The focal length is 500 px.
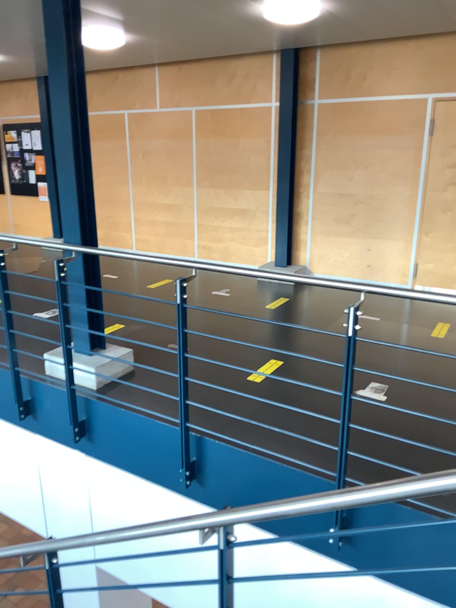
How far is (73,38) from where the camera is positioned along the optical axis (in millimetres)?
3031

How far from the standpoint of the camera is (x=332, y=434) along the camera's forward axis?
272 centimetres

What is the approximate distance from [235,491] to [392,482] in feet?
5.97

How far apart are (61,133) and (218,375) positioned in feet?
6.18

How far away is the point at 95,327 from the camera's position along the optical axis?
3.25 m

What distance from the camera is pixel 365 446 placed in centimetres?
254

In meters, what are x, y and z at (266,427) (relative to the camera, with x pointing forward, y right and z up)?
(2.81, 0.22, -0.74)

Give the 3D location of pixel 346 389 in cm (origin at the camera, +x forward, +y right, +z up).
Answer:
(213, 51, -40)

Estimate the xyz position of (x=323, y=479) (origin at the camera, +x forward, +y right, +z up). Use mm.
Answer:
(2471, 476, -905)

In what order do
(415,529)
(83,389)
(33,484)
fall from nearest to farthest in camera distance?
(415,529) → (83,389) → (33,484)

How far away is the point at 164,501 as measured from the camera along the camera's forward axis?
307 centimetres

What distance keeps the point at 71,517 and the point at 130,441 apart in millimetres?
1044

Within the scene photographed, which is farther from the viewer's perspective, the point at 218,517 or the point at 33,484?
the point at 33,484

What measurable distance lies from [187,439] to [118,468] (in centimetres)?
64

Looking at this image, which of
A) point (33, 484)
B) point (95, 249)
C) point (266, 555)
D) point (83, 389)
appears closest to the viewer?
point (266, 555)

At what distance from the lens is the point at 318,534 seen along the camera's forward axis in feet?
8.38

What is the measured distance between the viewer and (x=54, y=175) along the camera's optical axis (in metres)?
3.26

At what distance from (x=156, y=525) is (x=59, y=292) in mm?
1807

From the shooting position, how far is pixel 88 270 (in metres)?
3.34

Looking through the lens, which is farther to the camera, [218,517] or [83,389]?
[83,389]

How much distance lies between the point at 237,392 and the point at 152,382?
600 mm

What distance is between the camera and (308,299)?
475 cm
